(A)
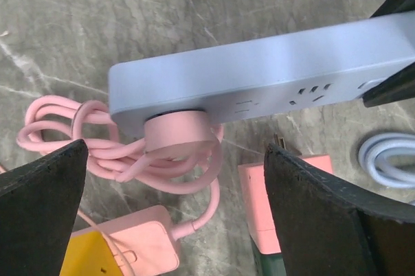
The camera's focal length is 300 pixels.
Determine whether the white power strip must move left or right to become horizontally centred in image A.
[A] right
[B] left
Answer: [B] left
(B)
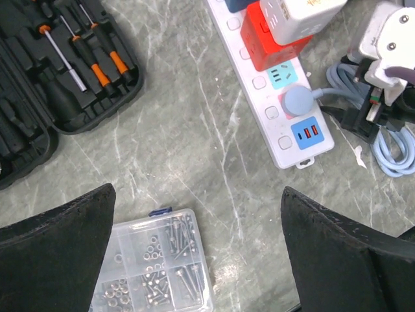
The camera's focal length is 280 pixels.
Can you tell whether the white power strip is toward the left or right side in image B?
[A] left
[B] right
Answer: [B] right
